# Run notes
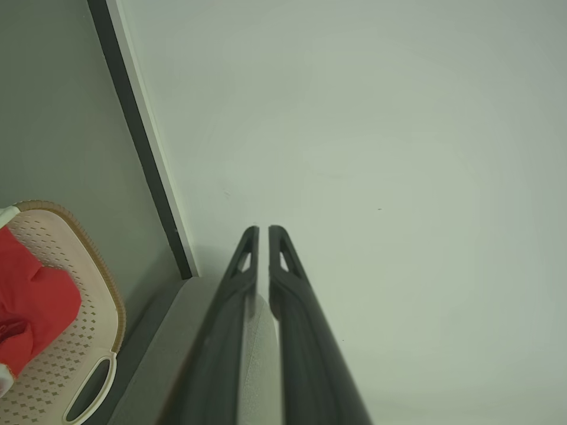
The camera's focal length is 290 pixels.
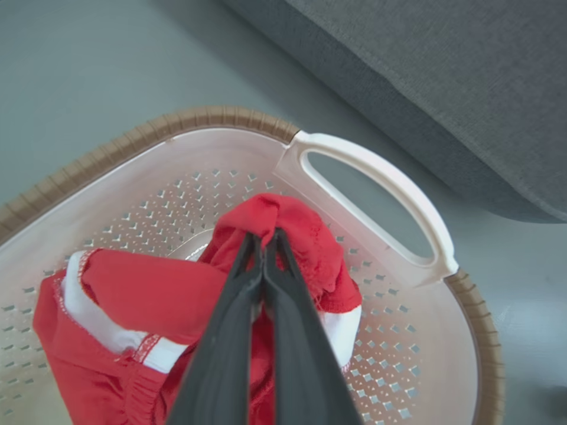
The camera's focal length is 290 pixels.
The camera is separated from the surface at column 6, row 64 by 0.259 m.
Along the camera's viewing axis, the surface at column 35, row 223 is 0.112 m out.
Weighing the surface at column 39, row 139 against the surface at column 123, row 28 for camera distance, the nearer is the surface at column 39, row 139.
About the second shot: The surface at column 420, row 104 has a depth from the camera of 0.252 m.
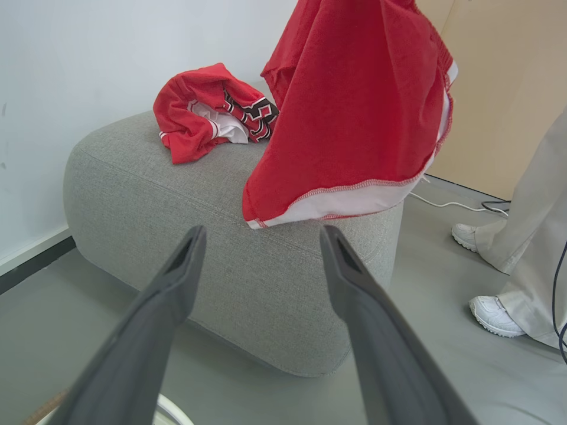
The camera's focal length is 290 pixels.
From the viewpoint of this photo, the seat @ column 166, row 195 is 0.386 m away.
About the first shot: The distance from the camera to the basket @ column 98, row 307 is 0.408 m.
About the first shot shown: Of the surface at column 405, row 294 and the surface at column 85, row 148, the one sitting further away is the surface at column 405, row 294.
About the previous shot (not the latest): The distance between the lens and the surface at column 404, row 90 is 0.251 m.
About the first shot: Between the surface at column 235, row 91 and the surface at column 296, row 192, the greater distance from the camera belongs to the surface at column 296, row 192.
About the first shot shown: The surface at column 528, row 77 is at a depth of 0.507 m.
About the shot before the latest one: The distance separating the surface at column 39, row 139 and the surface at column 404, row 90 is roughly 0.332 m.
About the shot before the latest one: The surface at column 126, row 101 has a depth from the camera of 0.286 m.
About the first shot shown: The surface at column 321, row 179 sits 0.656 m from the camera.
